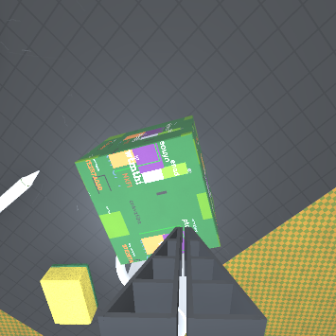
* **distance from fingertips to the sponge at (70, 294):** 31.0 centimetres
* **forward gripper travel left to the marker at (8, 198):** 17.8 centimetres
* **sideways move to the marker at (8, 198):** 22.9 centimetres to the left
